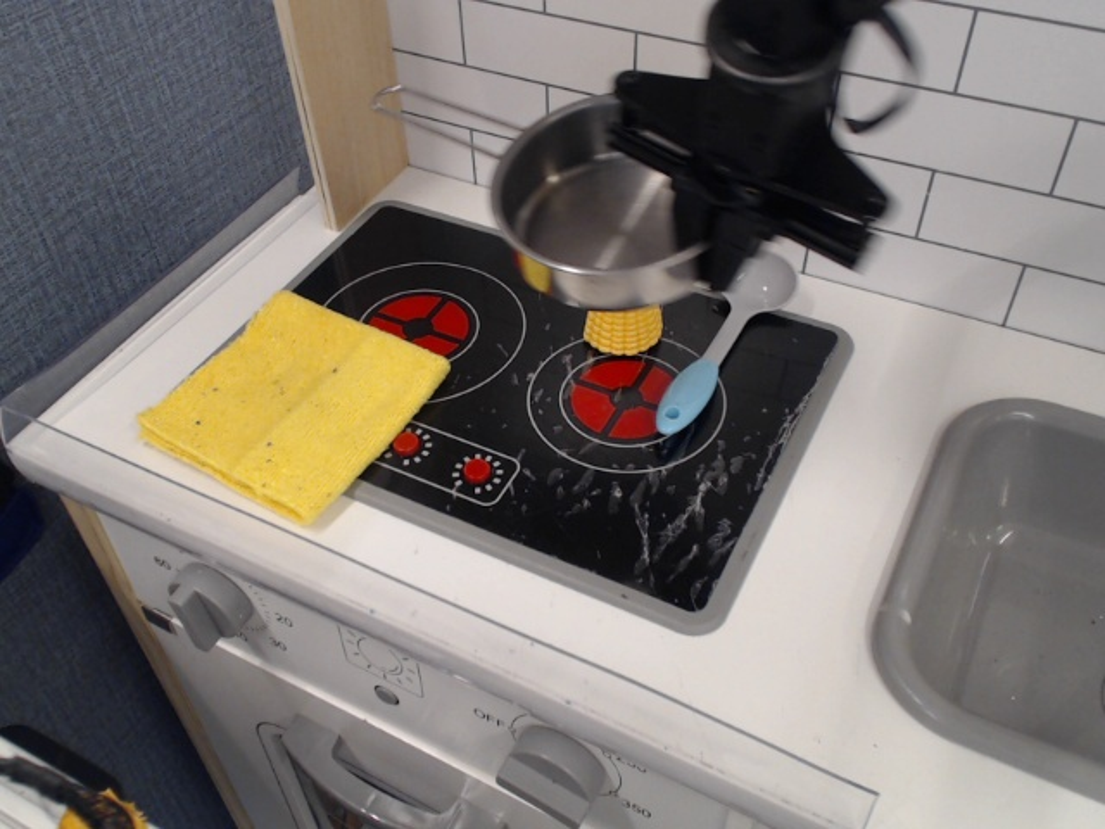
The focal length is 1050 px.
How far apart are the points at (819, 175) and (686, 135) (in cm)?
4.5
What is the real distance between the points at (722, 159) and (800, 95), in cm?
3.4
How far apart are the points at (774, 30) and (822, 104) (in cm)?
6.7
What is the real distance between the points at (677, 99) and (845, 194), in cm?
6.5
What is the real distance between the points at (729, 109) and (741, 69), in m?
0.027
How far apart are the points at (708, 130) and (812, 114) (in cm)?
3.7
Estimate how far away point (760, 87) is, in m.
0.302
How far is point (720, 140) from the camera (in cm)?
33.8
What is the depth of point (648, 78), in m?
0.359
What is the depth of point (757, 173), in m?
0.339
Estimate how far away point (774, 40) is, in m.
0.293
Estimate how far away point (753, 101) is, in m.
0.317
